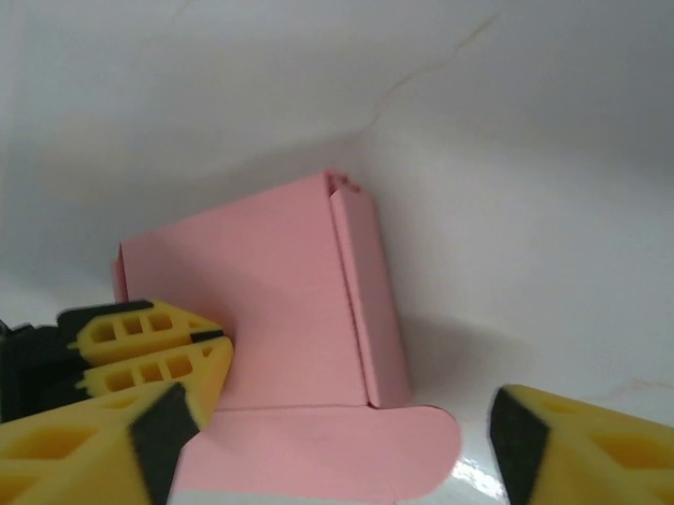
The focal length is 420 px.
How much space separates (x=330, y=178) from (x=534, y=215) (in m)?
0.090

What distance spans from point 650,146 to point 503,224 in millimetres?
61

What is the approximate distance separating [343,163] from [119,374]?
142 millimetres

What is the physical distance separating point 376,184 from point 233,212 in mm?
72

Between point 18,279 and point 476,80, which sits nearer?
point 476,80

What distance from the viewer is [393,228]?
0.211 m

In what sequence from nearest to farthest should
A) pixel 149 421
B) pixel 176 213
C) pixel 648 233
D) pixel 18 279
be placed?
pixel 149 421, pixel 648 233, pixel 176 213, pixel 18 279

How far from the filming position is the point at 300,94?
23.3 centimetres

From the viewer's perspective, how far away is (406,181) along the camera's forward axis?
0.207 metres

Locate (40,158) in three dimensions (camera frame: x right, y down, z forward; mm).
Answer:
(-247, -79, 346)

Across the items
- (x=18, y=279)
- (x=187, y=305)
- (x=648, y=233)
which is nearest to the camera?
(x=648, y=233)

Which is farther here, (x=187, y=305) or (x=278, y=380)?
(x=187, y=305)

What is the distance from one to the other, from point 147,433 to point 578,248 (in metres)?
0.171

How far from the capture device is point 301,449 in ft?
0.622

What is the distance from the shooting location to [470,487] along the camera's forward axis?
0.646ft

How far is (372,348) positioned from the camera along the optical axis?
0.583 feet

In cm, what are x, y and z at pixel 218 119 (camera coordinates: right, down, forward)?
(-7.3, -8.2, 25.9)

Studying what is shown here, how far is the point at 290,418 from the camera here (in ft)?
0.629

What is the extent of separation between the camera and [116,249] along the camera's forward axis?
0.306 m

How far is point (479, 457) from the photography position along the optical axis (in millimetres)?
195

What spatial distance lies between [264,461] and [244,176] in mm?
155

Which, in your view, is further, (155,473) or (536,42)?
(536,42)

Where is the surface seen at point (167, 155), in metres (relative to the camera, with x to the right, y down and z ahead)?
(-0.113, -0.065, 0.279)
